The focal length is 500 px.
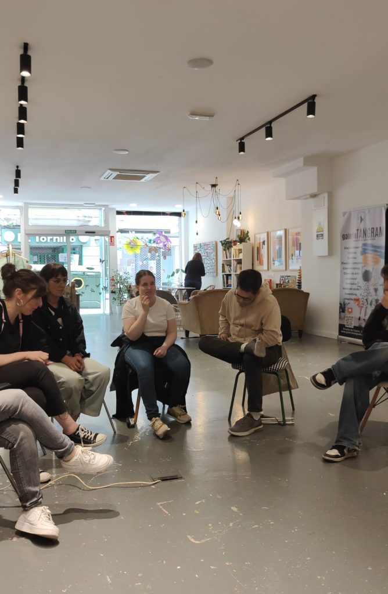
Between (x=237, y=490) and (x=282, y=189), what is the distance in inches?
317

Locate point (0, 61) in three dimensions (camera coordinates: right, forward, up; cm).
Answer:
(-162, 423, 198)

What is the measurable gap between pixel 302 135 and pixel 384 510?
5.36 m

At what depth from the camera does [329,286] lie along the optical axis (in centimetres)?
834

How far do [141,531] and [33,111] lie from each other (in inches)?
192

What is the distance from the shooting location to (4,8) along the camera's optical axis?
337 centimetres

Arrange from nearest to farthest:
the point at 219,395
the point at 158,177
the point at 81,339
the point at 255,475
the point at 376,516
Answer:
the point at 376,516 → the point at 255,475 → the point at 81,339 → the point at 219,395 → the point at 158,177

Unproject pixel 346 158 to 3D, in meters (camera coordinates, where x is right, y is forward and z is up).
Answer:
(2.36, 7.79, 2.15)

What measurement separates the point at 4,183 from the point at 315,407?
8548 millimetres

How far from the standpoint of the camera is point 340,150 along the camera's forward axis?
24.7 ft

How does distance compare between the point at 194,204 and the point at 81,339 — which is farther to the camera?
the point at 194,204

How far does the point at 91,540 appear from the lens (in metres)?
2.12

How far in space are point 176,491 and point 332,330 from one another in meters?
6.17

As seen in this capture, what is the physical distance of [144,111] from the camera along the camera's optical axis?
5656mm

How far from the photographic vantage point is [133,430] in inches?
142

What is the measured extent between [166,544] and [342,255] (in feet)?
21.5

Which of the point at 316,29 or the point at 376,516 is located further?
the point at 316,29

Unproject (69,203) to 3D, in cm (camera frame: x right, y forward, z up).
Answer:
(-330, 1334, 249)

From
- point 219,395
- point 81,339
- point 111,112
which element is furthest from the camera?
point 111,112

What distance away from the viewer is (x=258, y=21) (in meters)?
3.62

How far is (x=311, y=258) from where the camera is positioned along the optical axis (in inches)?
346

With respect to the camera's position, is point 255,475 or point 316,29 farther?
point 316,29

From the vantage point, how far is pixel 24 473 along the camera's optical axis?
217cm
